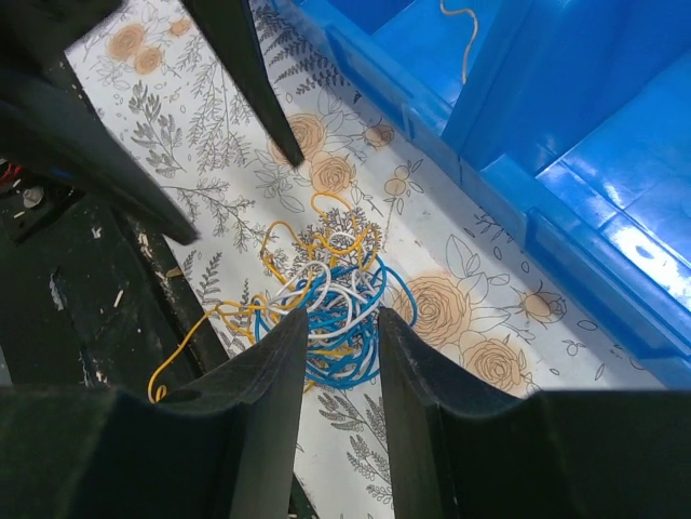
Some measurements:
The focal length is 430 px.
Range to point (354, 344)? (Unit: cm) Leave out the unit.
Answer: 22.2
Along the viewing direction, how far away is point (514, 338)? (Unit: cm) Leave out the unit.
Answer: 20.9
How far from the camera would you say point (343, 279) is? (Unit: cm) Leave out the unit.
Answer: 23.6
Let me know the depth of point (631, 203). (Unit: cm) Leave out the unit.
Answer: 21.1
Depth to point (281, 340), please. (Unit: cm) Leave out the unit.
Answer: 10.9
